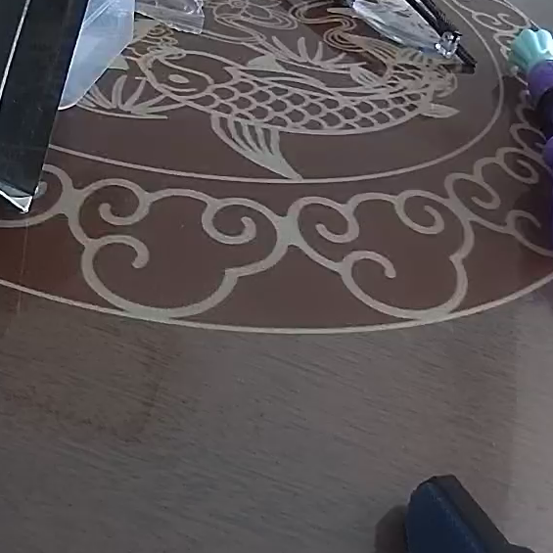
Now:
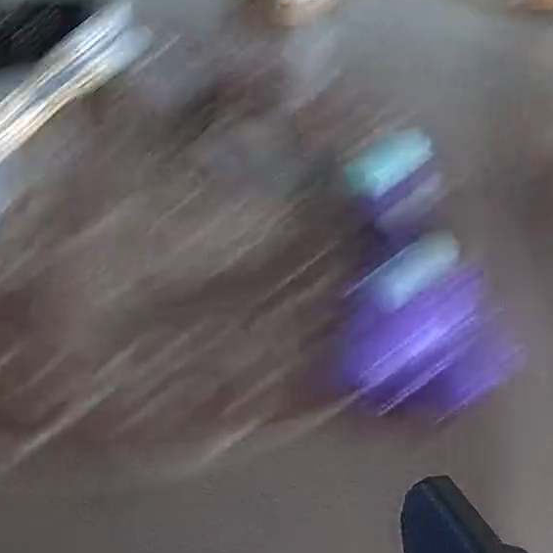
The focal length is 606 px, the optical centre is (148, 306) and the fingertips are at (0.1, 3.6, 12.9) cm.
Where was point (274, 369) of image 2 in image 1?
[464, 240]
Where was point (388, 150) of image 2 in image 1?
[536, 41]
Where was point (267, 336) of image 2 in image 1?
[455, 202]
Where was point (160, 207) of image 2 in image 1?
[303, 63]
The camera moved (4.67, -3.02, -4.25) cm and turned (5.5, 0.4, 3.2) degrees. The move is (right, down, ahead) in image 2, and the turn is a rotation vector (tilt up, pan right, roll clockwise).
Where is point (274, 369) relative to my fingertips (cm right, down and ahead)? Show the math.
Same point in image 1: (464, 240)
Lens distortion: too large to triangulate
Estimated depth ≈ 20.1 cm
Right of the camera = (x - centre x) * depth / focal length = (274 - 148) * 20.1 / 606 = 4.2 cm
Down from the camera = (y - centre y) * depth / focal length = (369 - 306) * 20.1 / 606 = 2.1 cm
Offset = (right, down, depth) - fingertips = (4.2, 2.1, 20.1) - (0.1, 3.6, 12.9) = (4.1, -1.5, 7.2) cm
Would closing now pinch that exact spot? no
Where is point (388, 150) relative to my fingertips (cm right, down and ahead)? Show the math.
Same point in image 1: (536, 41)
Lens distortion: too large to triangulate
Estimated depth ≈ 25.4 cm
Right of the camera ≈ 10.9 cm
Down from the camera ≈ -7.1 cm
Offset = (right, down, depth) - fingertips = (10.9, -7.1, 25.4) - (0.1, 3.6, 12.9) = (10.8, -10.7, 12.5) cm
Would closing now pinch that exact spot? no
